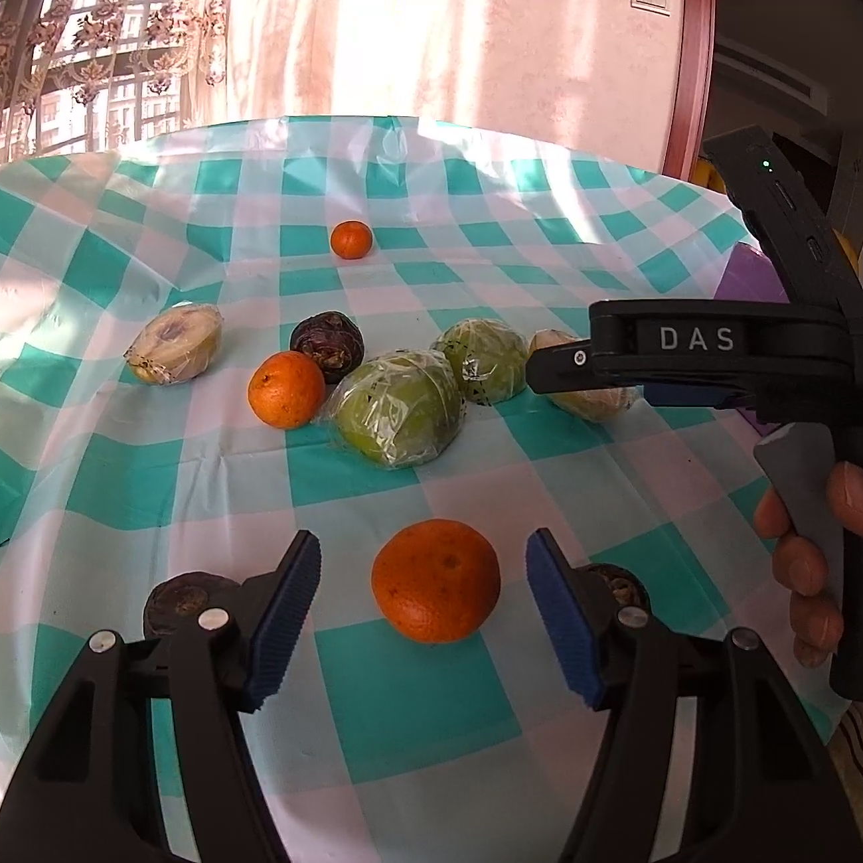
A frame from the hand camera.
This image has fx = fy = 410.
Edge to edge, the small orange @ [435, 576] spans 3.9cm.
The distance from the small orange @ [435, 576] to the dark round fruit @ [178, 601] is 8.3cm.
From the look of it, the small orange @ [435, 576] is 11.3cm from the camera.
